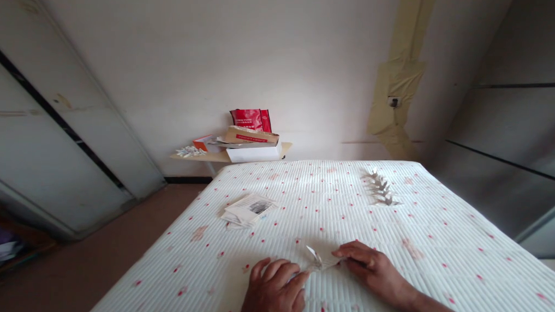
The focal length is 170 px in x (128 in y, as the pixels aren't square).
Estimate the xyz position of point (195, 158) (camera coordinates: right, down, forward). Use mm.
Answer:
(-537, 22, 1226)

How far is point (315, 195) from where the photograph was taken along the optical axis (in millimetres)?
537

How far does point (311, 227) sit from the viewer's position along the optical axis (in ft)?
1.345

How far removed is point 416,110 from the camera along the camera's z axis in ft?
3.540

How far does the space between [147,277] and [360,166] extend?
72.7 cm

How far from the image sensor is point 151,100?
1555mm

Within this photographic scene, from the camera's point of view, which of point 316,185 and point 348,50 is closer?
point 316,185

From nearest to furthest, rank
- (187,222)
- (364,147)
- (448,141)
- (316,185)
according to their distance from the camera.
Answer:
(187,222) < (316,185) < (448,141) < (364,147)

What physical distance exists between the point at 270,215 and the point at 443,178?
1.440 meters

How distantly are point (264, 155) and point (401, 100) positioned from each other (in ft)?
3.413

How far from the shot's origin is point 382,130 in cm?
119.3

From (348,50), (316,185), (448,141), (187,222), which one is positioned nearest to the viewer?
(187,222)

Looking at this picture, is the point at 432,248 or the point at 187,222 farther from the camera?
the point at 187,222

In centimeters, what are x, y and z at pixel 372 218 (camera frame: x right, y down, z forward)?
(24.7, 21.5, 40.9)

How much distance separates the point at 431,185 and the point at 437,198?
0.286 feet

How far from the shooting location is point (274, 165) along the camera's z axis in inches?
29.85

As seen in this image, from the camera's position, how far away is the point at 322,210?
0.462 m

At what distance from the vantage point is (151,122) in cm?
161.6

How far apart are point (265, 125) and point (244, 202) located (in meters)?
0.840

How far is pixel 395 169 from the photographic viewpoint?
2.026 feet

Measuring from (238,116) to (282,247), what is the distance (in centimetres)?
104.3

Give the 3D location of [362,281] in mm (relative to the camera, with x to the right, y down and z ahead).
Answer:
(131, 258, 238)

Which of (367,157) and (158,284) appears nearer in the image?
(158,284)
